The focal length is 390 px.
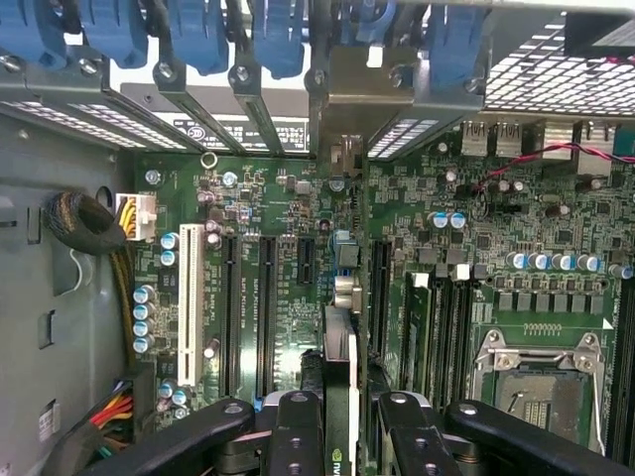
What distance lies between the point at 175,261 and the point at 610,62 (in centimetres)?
19.9

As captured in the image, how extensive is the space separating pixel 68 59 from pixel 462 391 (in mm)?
232

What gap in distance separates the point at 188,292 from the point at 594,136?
0.216 meters

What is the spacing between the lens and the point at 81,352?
7.14 inches

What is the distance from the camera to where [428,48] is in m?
0.095

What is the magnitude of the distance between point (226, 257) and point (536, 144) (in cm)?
16.9

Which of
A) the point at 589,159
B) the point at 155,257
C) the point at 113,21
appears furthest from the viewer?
the point at 155,257

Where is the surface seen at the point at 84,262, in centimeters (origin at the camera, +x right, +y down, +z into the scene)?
(-10.2, 0.9, 17.1)

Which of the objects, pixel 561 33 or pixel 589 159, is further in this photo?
pixel 589 159

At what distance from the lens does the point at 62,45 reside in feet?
0.317

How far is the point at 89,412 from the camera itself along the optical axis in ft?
0.583

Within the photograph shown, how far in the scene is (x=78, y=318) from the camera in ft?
0.587

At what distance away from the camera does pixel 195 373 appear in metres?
0.207

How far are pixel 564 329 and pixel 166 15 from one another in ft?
0.795

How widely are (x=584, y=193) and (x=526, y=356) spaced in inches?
3.82

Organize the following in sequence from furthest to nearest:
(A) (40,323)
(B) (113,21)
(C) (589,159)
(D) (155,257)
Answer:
(D) (155,257)
(C) (589,159)
(A) (40,323)
(B) (113,21)

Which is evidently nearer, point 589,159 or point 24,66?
point 24,66

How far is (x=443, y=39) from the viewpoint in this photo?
90 mm

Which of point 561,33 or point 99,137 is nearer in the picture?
point 561,33

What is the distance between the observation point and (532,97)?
158mm

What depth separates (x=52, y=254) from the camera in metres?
0.159

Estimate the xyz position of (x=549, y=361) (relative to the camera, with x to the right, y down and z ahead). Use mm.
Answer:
(132, 68, 219)

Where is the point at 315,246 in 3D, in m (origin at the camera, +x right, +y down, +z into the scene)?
(-0.001, 0.002, 0.212)
